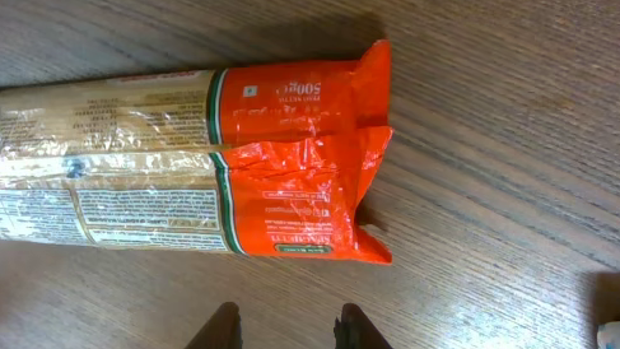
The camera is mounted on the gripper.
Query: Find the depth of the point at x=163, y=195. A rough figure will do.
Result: 18 centimetres
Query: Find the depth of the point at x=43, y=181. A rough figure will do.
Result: 20 centimetres
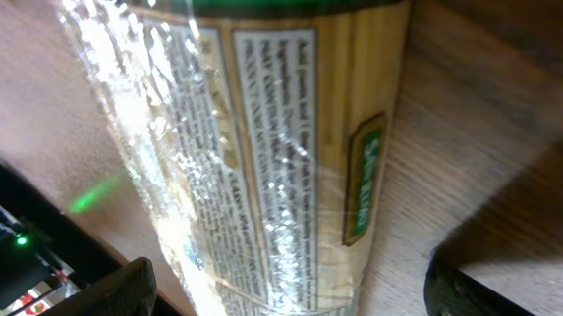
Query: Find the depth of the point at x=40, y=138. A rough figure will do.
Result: 23 centimetres
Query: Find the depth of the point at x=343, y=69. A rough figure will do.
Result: 5 centimetres
